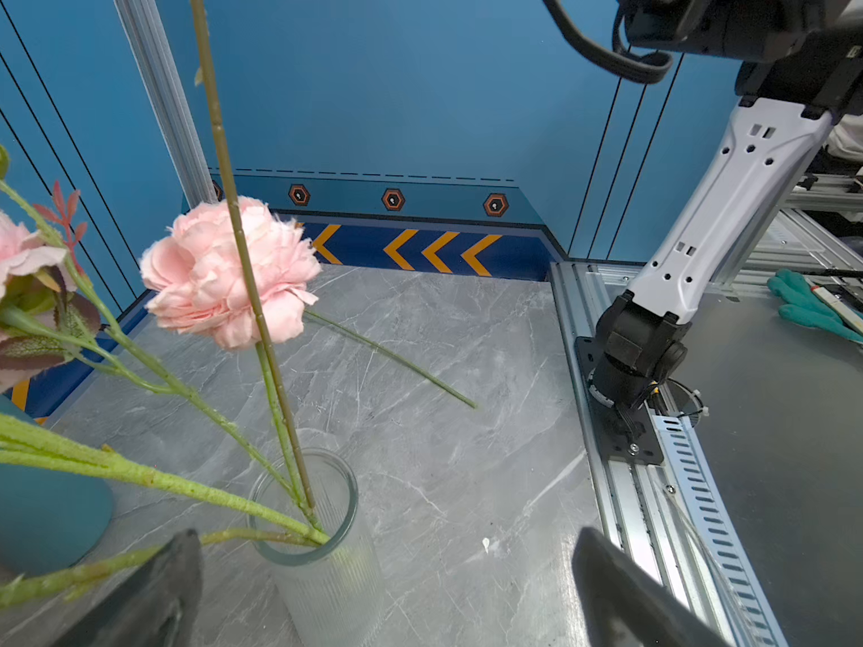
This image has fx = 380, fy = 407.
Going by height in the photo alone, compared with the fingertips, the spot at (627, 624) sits lower.
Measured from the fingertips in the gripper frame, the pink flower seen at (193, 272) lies 81 mm left, 36 mm up and 96 mm forward.
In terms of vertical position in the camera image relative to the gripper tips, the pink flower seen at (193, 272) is further up.
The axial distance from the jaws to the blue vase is 181 mm.
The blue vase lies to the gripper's left.
